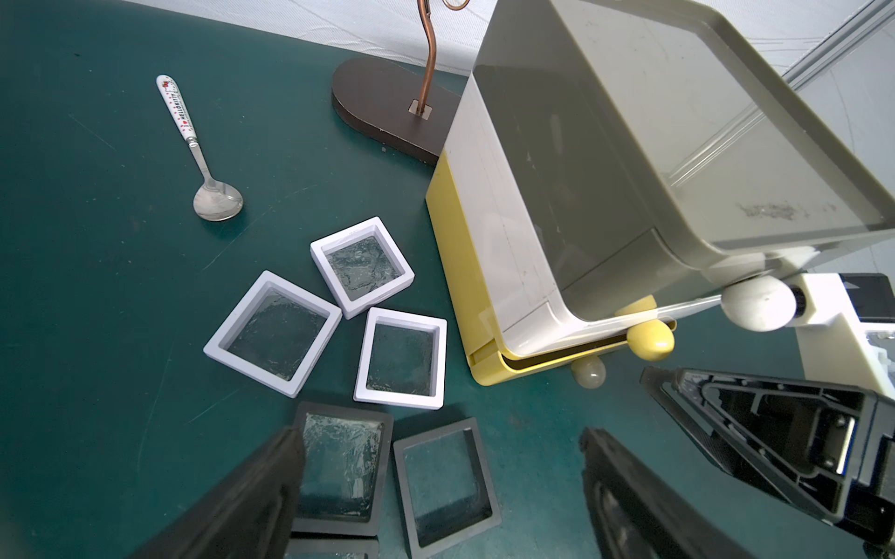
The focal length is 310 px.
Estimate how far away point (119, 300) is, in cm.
22.7
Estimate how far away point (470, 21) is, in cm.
44.0
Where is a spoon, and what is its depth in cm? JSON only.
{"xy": [216, 201], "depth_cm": 26.7}
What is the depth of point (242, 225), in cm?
27.7
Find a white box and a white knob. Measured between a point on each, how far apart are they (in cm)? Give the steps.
White box: pixel (268, 284), depth ≈ 25.1 cm
White knob: pixel (760, 299), depth ≈ 16.1 cm
Difference in the image plane ≈ 30.3 cm
Depth difference = 25.1 − 16.1 = 9.0 cm
Straight-line distance = √(difference in the image plane² + depth difference²) = √(30.3² + 9.0²) = 31.6 cm
